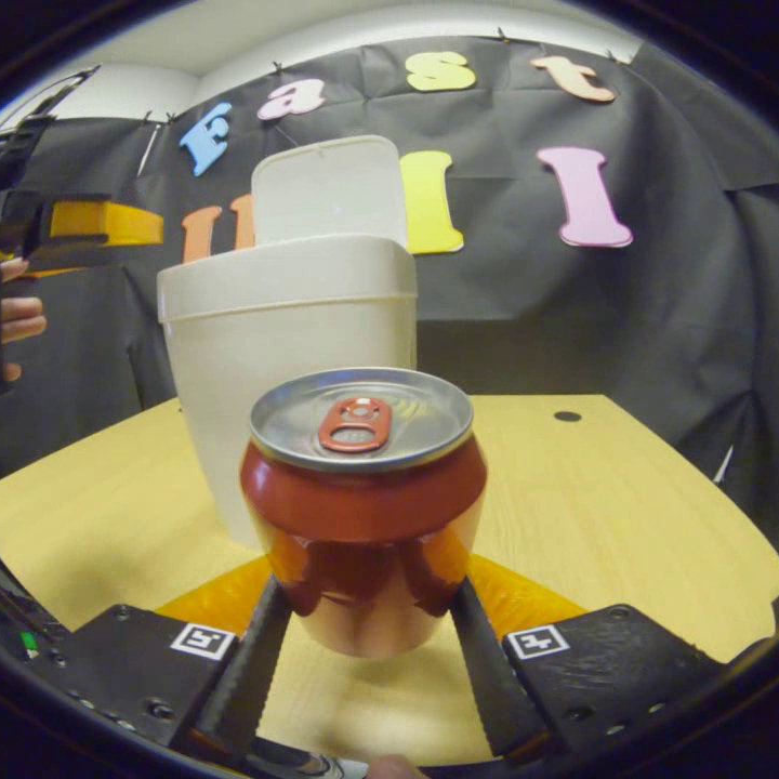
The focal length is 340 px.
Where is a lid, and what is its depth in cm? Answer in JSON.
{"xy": [354, 420], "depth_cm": 8.2}
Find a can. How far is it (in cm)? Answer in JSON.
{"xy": [364, 466], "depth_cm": 6.8}
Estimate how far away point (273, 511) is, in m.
0.073
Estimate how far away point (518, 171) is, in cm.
54.7
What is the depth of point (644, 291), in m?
0.526
